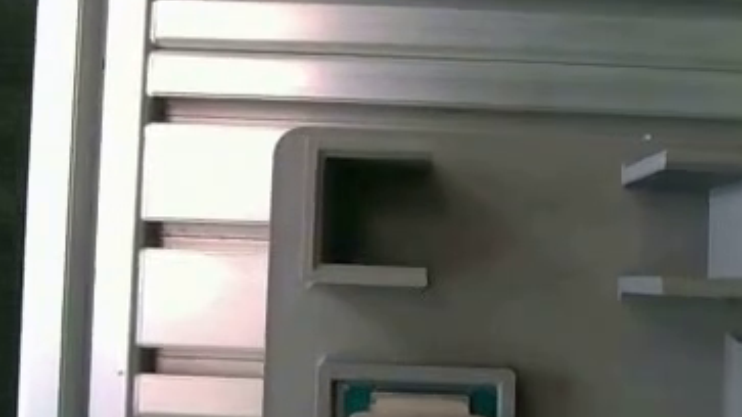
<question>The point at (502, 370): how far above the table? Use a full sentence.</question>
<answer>The point at (502, 370) is 1.9 centimeters above the table.</answer>
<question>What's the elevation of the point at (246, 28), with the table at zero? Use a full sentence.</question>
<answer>Measured up from the table, the point at (246, 28) is at 0.0 centimeters.</answer>
